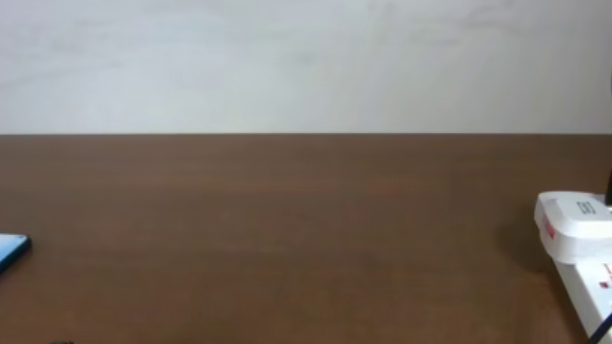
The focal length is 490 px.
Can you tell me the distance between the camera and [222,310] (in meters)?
0.353

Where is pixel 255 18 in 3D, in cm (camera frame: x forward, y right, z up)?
(58.2, -6.0, 18.0)

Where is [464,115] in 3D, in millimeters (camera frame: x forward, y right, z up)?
(603, 197, 69)

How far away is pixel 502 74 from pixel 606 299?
33.6 centimetres

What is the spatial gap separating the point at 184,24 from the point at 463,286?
44.1 cm

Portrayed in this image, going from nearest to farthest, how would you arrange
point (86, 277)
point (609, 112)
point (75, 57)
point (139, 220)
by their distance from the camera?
point (86, 277)
point (139, 220)
point (609, 112)
point (75, 57)

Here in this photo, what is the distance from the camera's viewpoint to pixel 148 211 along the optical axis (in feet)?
1.597

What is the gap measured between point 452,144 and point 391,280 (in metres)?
0.270

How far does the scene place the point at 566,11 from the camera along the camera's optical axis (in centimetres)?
53.5

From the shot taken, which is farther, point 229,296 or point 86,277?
point 86,277

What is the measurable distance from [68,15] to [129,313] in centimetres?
42.3

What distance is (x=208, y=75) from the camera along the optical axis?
0.621 meters

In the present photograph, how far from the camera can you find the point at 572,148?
56.2cm

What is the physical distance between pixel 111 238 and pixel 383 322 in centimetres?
26.2

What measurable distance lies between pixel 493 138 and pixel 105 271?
0.461 metres

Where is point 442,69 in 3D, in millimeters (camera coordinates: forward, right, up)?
(581, 162, 122)

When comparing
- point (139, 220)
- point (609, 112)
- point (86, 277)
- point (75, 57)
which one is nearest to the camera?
point (86, 277)

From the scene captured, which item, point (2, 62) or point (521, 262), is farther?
point (2, 62)

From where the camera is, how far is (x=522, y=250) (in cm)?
39.7

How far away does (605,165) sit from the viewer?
0.521 meters

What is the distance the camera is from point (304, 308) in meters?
0.350

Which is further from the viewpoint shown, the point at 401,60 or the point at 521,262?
the point at 401,60

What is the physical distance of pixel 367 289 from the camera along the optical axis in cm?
36.5
